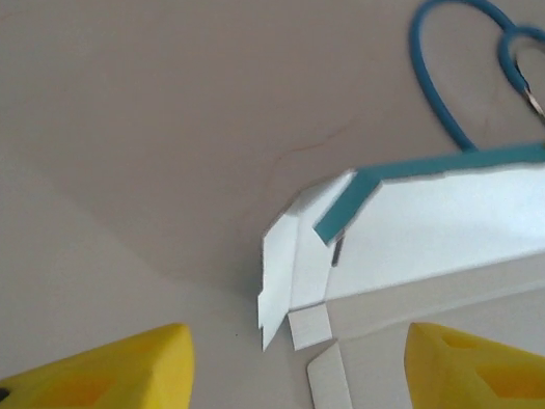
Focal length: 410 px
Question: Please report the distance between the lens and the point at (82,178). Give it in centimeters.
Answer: 28.1 cm

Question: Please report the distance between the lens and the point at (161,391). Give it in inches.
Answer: 3.0 in

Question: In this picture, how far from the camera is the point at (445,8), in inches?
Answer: 14.2 in

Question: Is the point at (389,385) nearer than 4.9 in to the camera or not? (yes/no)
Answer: No

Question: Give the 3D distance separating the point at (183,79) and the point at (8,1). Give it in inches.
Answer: 5.4 in

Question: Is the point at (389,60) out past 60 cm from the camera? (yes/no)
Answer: No

